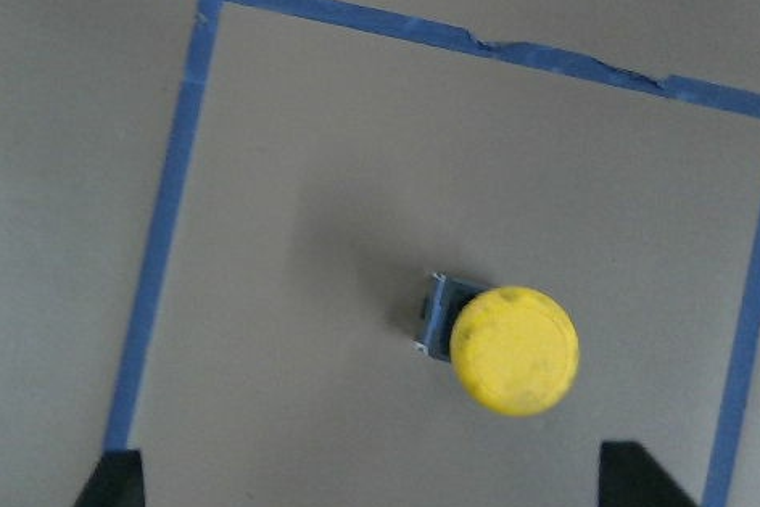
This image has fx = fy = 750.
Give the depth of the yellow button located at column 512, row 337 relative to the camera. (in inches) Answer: 8.5 in or so.
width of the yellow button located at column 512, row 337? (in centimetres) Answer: About 3.6 cm across.
